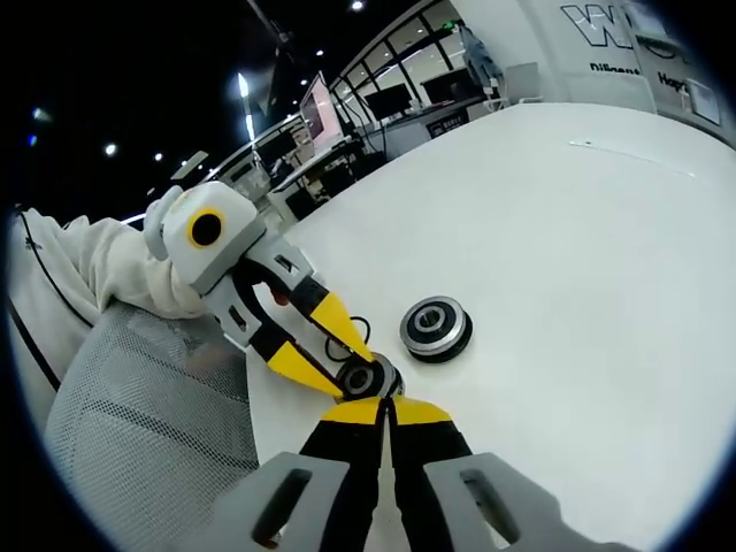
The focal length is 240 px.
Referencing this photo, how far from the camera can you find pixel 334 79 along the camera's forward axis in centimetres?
372.3

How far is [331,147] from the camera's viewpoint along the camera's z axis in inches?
24.65

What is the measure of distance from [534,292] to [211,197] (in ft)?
0.713

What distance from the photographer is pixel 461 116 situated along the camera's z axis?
5.833 ft

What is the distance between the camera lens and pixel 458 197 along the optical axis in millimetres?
286

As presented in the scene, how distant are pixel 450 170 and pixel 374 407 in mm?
387

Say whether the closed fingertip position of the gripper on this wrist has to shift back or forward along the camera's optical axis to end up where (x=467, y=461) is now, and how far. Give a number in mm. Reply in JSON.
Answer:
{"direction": "back", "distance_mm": 76}

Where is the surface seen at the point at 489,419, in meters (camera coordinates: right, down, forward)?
(0.055, 0.069, 0.100)

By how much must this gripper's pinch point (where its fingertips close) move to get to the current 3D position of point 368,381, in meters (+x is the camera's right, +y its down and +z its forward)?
(-0.010, -0.006, 0.004)

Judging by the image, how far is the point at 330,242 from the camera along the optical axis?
37.1 centimetres

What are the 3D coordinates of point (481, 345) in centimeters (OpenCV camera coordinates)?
(6.1, 3.8, 13.5)

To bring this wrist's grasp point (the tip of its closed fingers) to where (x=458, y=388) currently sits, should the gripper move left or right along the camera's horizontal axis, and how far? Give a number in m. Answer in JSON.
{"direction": "right", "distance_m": 0.040}

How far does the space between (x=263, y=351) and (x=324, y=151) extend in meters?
0.740

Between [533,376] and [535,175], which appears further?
[535,175]

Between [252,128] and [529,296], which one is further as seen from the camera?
[252,128]

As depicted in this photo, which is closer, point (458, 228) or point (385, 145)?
point (458, 228)

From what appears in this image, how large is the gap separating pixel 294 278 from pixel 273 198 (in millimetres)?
4339

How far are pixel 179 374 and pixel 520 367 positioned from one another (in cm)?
33.6

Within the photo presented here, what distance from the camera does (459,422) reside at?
107 millimetres

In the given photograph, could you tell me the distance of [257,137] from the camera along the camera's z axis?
4091 mm

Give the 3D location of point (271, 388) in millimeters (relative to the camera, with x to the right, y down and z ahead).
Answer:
(-98, 96, 190)

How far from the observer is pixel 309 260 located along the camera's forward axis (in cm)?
35.8

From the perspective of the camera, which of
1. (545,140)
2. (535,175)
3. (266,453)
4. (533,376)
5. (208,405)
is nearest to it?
(533,376)

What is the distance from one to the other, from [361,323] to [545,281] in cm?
14.7

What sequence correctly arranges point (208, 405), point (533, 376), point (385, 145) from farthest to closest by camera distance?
1. point (385, 145)
2. point (208, 405)
3. point (533, 376)

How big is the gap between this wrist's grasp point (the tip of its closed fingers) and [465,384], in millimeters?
44

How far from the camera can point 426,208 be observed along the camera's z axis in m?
0.303
